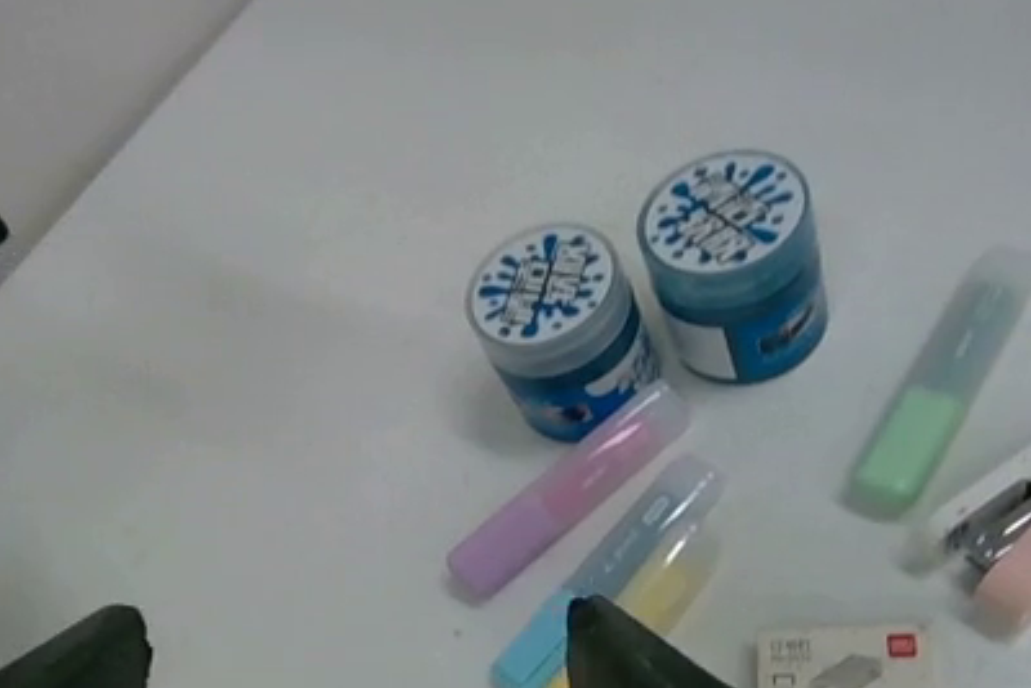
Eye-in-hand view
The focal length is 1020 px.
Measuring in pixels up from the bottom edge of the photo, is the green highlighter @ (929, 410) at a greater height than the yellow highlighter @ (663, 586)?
Yes.
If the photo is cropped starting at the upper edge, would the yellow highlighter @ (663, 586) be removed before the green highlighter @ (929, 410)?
No.
